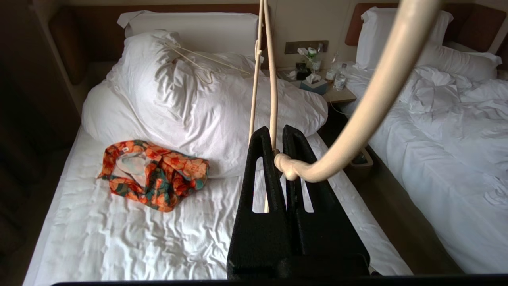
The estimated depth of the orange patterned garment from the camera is 37.5 in.
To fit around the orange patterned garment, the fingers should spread 8.8 in.
